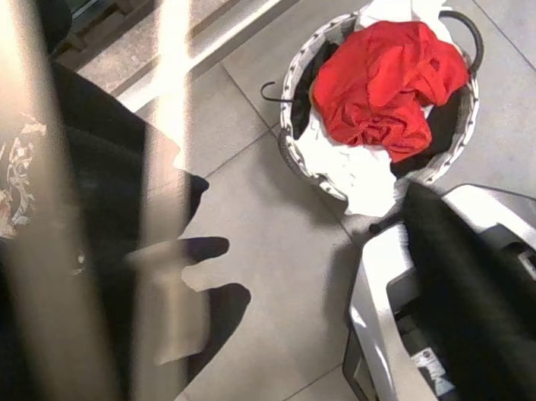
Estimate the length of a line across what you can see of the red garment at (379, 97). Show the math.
True size ≈ 23.6 cm
Edges: (351, 144), (424, 24)
Size in the image = √((424 − 351)² + (144 − 24)²) = 140 px
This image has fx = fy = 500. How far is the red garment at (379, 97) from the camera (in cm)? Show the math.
Distance = focal length × true size / size in the image = 500 × 23.6 / 140 = 84.3 cm
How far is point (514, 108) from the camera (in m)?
1.189
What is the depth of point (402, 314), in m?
1.039
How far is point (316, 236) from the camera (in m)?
1.282
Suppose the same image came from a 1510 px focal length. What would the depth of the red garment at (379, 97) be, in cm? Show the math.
Distance = focal length × true size / size in the image = 1510 × 23.6 / 140 = 254.5 cm
